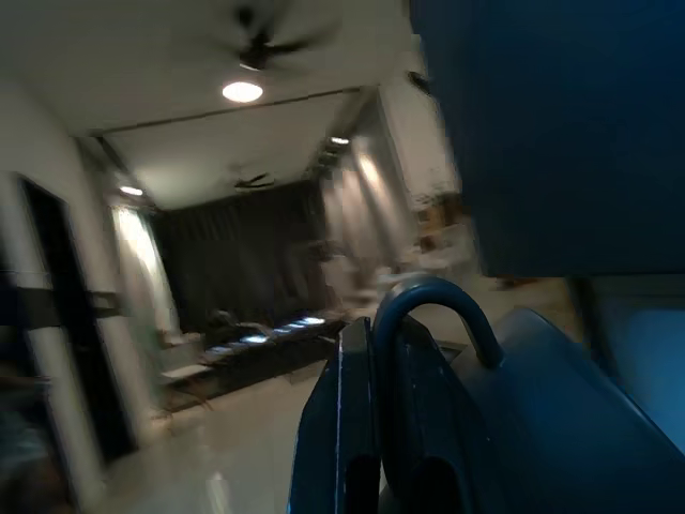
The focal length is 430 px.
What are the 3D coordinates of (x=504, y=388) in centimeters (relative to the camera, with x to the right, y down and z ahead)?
(3.1, 2.7, 8.2)

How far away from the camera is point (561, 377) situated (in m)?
0.082

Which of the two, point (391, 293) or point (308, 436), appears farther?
point (391, 293)

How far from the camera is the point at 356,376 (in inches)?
2.99

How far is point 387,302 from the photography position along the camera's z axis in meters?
0.093

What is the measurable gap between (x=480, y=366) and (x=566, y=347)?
18 millimetres

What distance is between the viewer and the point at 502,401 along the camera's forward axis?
83 millimetres

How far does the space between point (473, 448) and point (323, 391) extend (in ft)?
0.087

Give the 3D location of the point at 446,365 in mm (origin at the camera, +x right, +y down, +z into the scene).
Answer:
(20, 22, 83)

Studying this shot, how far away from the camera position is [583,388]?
81 mm

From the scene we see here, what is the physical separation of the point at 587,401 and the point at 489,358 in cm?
1.8

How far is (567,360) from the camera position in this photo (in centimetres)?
8.4

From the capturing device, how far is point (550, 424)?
0.080 meters

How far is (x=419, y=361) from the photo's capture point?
0.265 feet

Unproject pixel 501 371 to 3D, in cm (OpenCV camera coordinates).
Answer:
(3.1, 2.4, 8.4)

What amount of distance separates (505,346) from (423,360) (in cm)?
2.0

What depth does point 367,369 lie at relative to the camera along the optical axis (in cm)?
7.9

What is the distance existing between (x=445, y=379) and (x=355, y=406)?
0.019m
